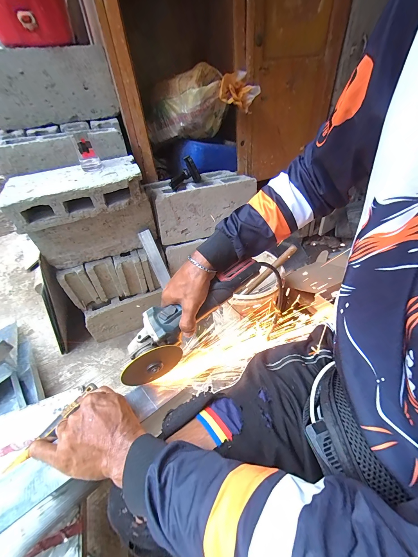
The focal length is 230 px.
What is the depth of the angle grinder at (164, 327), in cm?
40.4
